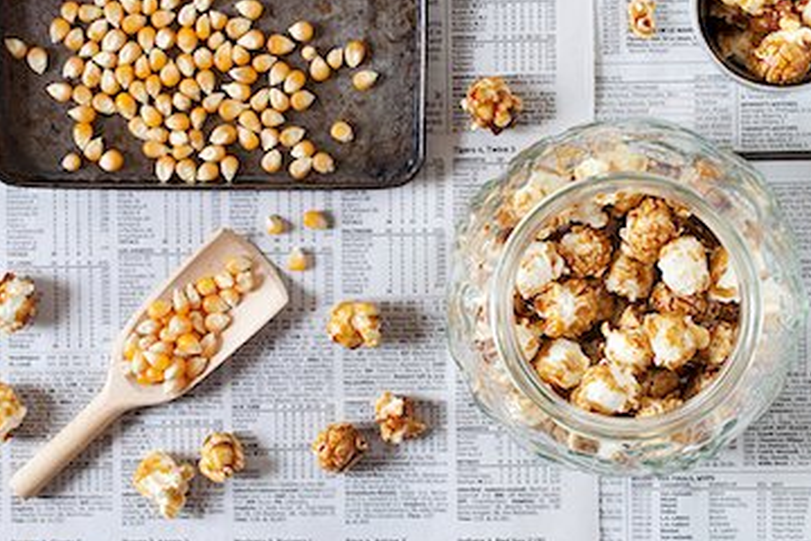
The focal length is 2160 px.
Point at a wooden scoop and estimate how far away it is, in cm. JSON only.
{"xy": [156, 395], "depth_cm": 87.5}
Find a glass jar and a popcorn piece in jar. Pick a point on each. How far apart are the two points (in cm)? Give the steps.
Glass jar: pixel (575, 188), depth ≈ 77.3 cm
Popcorn piece in jar: pixel (573, 307), depth ≈ 79.6 cm
Gap across the image ≈ 4.4 cm
Depth gap = 79.6 - 77.3 = 2.3 cm
Total distance = √(gap across the image² + depth gap²) = √(4.4² + 2.3²) = 5.0 cm
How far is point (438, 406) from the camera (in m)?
0.883
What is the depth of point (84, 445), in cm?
88.0
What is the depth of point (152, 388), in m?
0.874
